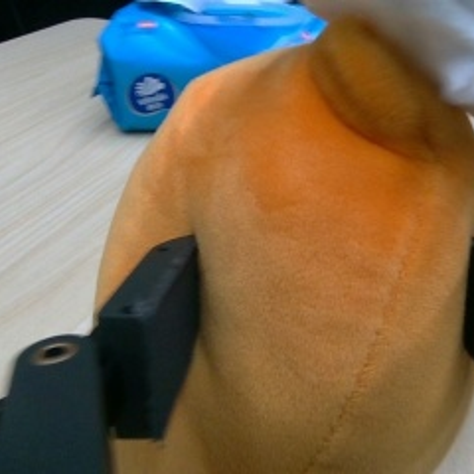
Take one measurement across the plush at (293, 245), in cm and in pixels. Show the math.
Actual size ≈ 8.6 cm
Edge pixels: (107, 245), (469, 245)
Size in the image = 469 − 107 = 362 px
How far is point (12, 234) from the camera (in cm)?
23.7
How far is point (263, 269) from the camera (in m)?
0.08
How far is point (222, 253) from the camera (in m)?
0.09
